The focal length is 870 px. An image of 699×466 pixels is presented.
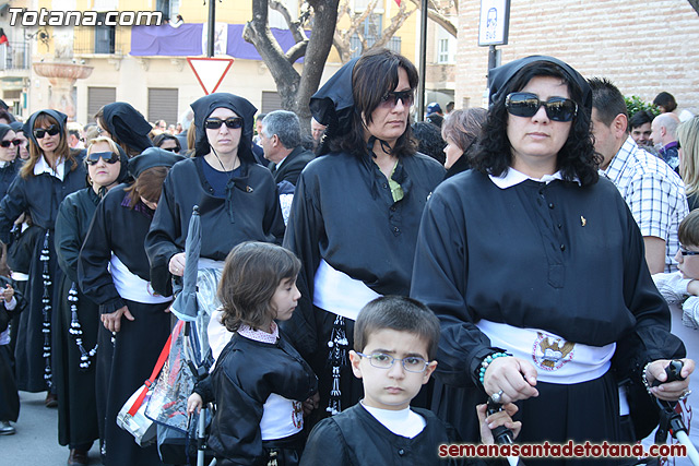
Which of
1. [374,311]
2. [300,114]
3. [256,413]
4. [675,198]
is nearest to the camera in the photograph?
[374,311]

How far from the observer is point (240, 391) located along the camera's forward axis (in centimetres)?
362

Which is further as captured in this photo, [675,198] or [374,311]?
[675,198]

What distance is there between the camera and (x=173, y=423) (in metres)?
4.19

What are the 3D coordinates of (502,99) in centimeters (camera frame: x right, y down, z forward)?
(54, -47, 307)

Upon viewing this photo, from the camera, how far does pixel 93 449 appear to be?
649 cm

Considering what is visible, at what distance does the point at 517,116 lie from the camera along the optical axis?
3.02 metres

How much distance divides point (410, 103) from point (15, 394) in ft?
13.9

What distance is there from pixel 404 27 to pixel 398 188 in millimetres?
43334

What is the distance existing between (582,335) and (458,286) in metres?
0.43

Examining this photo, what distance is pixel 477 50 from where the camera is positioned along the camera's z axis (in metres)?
17.6

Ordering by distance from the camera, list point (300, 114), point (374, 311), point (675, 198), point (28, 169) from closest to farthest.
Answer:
point (374, 311) → point (675, 198) → point (28, 169) → point (300, 114)

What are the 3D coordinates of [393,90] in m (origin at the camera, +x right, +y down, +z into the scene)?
(0.20, -0.66, 4.02)

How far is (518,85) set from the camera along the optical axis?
3045mm

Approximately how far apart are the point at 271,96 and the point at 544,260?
4065cm

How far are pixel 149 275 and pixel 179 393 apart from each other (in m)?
1.37

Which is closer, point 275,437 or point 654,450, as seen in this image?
point 654,450

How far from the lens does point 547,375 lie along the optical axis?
114 inches

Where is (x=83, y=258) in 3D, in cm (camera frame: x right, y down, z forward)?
(-170, 16, 555)

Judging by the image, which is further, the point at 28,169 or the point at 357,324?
the point at 28,169

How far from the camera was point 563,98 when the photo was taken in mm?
3016

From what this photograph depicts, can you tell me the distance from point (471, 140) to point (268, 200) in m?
1.26

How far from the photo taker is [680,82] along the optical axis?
552 inches
